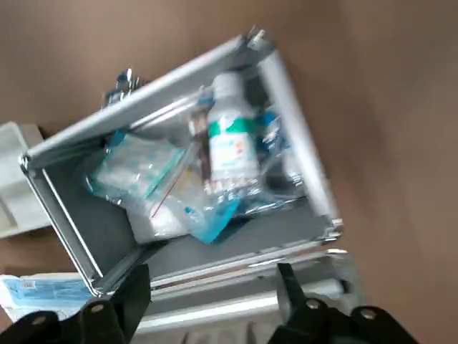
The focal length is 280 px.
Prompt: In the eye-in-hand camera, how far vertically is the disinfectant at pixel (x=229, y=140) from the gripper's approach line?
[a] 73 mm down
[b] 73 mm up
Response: [b]

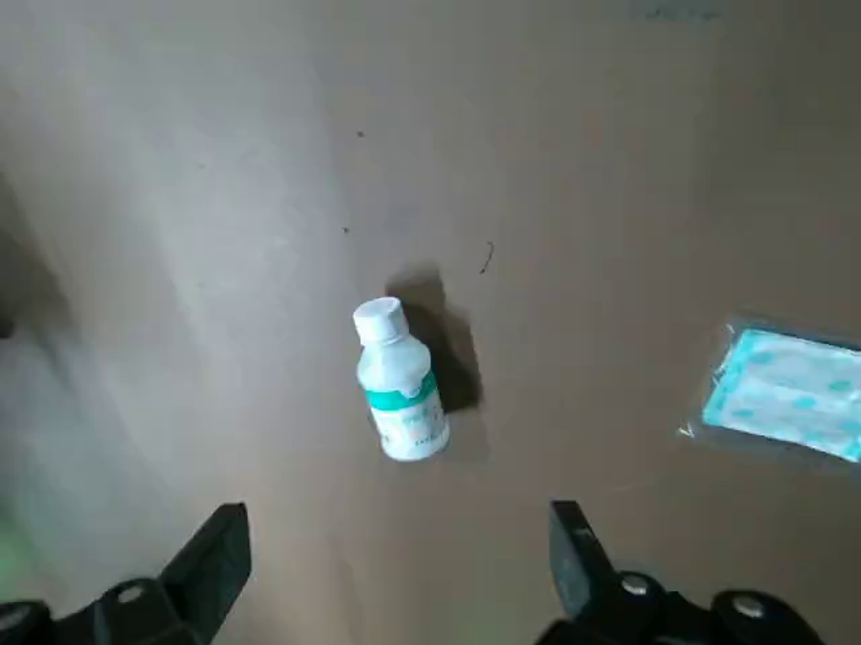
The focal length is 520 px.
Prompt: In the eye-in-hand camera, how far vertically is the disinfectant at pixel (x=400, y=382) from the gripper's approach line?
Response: 3 mm up

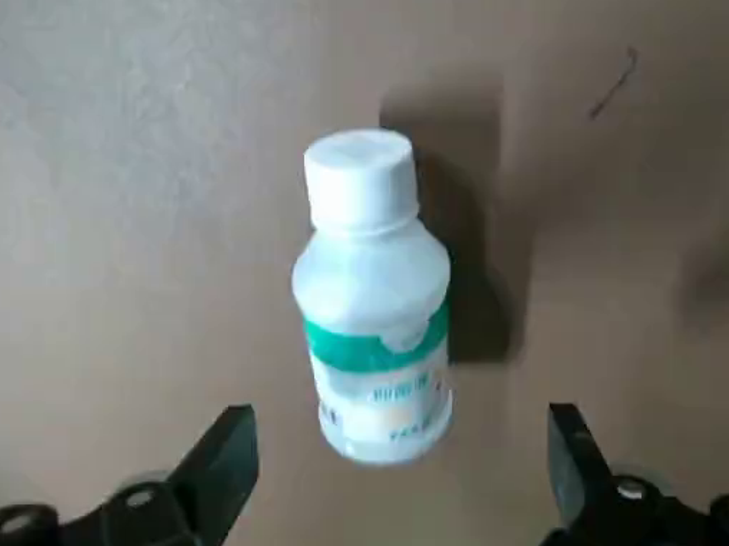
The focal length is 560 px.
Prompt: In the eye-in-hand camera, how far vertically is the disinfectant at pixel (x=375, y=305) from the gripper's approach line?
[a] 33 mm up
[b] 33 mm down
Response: [a]

